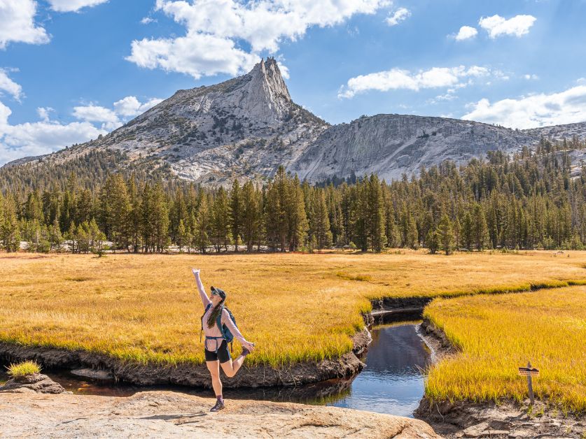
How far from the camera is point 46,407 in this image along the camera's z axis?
10934mm

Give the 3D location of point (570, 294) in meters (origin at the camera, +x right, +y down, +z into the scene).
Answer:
(22.04, 5.99, 31.17)

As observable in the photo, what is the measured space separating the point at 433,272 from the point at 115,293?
3320cm

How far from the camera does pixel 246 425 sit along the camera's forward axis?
29.2 feet

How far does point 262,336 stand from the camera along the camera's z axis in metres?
18.1

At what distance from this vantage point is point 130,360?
654 inches

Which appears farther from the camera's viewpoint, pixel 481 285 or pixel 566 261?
pixel 566 261

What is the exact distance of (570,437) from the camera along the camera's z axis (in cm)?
910

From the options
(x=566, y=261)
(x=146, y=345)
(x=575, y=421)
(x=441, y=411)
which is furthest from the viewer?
(x=566, y=261)

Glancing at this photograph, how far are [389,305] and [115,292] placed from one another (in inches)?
862

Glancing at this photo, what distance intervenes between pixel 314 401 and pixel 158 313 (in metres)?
13.0

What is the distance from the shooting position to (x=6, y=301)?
2783 cm

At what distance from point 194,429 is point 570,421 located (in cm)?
907

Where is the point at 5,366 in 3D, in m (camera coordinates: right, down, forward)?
(-11.30, 5.83, 16.40)

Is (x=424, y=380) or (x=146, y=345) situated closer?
(x=424, y=380)

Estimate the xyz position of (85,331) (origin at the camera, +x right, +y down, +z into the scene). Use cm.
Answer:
(-995, 541, 1978)

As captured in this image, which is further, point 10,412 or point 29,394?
point 29,394

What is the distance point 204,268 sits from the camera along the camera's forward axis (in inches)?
2021

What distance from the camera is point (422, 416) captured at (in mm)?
12249

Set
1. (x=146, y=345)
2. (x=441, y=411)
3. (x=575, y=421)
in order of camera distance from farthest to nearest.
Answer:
(x=146, y=345) > (x=441, y=411) > (x=575, y=421)

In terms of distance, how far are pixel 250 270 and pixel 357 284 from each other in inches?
652

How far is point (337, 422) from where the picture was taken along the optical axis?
9213mm

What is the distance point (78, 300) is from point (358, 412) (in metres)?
24.8
